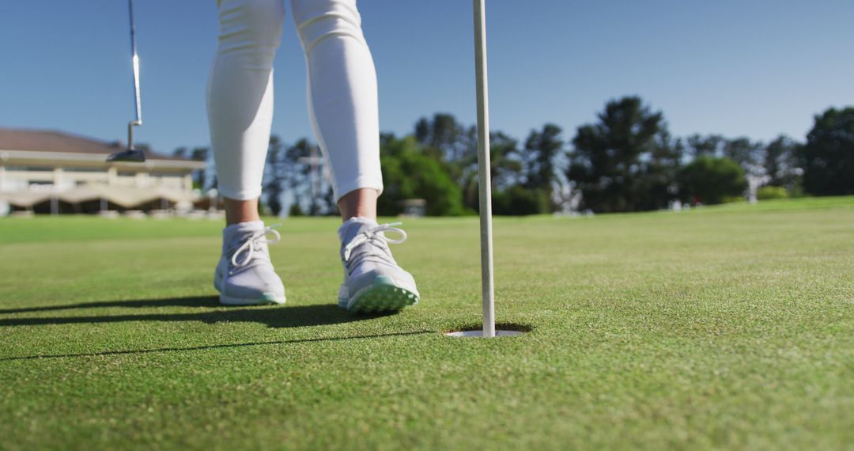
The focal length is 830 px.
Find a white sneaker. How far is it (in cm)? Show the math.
Position in the image: (372, 269)
Endpoints: (356, 217), (386, 311)
Size in pixels = sqrt((386 - 356)**2 + (311 - 217)**2) = 99 px
Real size ~ 13.4 cm
Distance from the camera = focal length * real size / size in pixels = 830 * 13.4 / 99 = 112.3 cm
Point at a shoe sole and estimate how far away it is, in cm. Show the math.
Position in the image: (380, 297)
Endpoints: (338, 302), (417, 293)
Size in pixels = sqrt((417 - 338)**2 + (302 - 293)**2) = 80 px
Real size ~ 10.6 cm
Distance from the camera = focal length * real size / size in pixels = 830 * 10.6 / 80 = 110.0 cm
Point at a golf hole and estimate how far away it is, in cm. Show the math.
Position in the image: (498, 331)
Endpoints: (445, 333), (533, 328)
Size in pixels = sqrt((533 - 445)**2 + (333 - 328)**2) = 88 px
Real size ~ 10.8 cm
Distance from the camera = focal length * real size / size in pixels = 830 * 10.8 / 88 = 101.9 cm
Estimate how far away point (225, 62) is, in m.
1.333
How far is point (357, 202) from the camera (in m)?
1.212
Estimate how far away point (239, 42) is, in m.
1.313
